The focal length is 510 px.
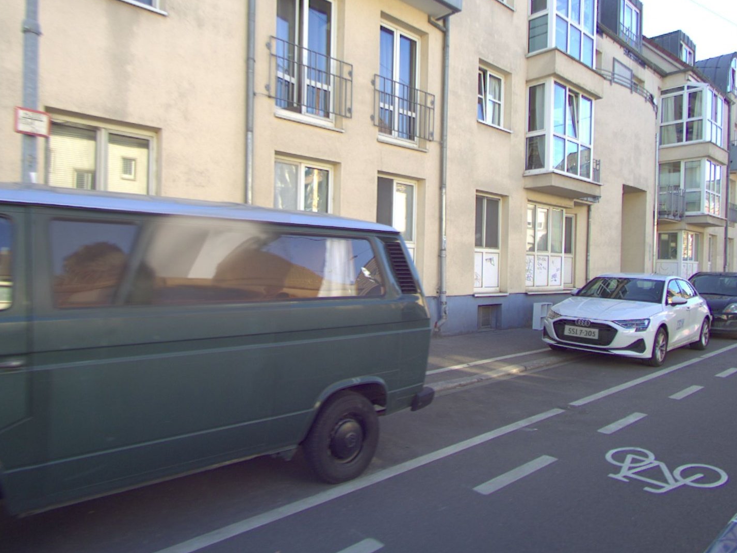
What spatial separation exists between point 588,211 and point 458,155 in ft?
23.6

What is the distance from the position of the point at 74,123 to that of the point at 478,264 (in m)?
8.37

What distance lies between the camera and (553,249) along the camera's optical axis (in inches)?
537

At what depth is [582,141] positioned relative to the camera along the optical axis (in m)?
13.1

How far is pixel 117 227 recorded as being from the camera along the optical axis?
8.85ft

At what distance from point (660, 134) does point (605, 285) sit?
482 inches

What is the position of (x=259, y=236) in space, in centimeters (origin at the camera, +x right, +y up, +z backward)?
(-69, 24, -317)

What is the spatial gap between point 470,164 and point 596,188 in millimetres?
4424

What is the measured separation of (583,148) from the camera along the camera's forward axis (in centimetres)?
1311

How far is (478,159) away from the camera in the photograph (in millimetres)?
10986

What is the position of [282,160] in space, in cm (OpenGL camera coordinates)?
(-133, 173, -778)

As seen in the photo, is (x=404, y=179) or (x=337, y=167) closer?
(x=337, y=167)

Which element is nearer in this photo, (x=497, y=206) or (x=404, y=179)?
(x=404, y=179)

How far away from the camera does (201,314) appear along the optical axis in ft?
9.22

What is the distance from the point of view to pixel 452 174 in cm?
1041

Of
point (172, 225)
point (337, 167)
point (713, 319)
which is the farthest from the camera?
point (713, 319)

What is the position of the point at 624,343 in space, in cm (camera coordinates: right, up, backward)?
(394, -100, -820)

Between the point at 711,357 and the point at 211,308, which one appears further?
the point at 711,357

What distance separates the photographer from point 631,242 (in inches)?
741

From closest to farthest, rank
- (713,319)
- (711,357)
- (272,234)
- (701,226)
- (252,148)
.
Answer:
1. (272,234)
2. (252,148)
3. (711,357)
4. (713,319)
5. (701,226)

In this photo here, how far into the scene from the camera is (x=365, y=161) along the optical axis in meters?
8.75

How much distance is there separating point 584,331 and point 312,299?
6421mm

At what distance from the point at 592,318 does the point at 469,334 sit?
267 cm
